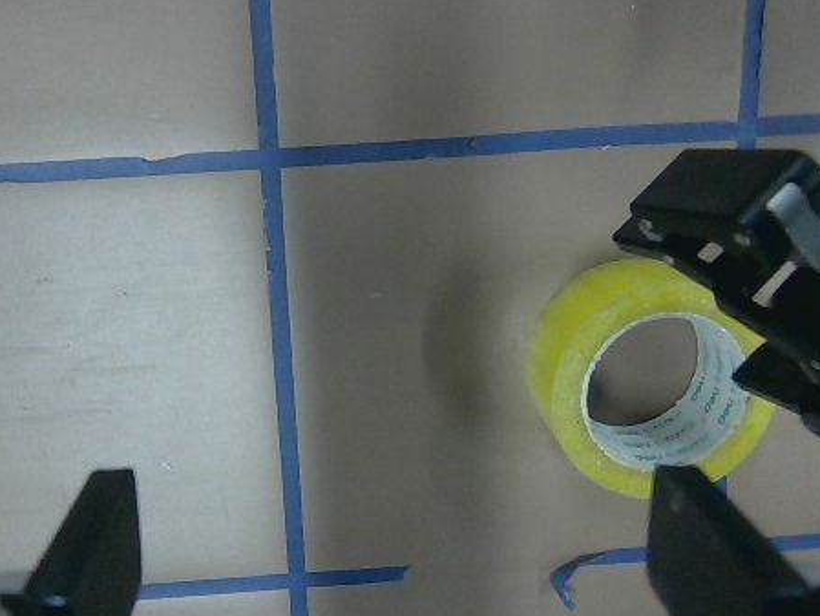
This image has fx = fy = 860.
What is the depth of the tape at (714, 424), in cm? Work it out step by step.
Real size ≈ 12.8 cm
Edges: (558, 294), (731, 467)
Apparent size = √((731 − 558)² + (467 − 294)²) = 245 px
Depth = focal length × real size / apparent size = 860 × 12.8 / 245 = 44.9 cm
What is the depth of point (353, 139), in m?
0.42
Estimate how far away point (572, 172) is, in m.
0.43
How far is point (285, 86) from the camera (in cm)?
41.0
